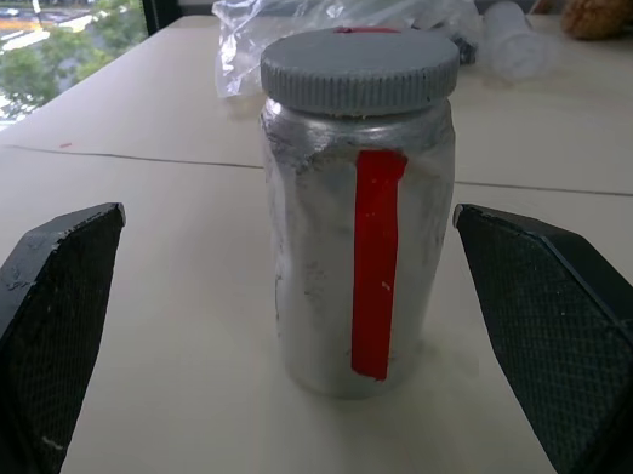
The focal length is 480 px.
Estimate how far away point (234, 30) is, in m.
0.424
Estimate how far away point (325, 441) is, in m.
0.137
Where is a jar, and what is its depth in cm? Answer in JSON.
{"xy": [358, 245], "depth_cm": 11.4}
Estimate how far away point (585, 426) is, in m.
0.062
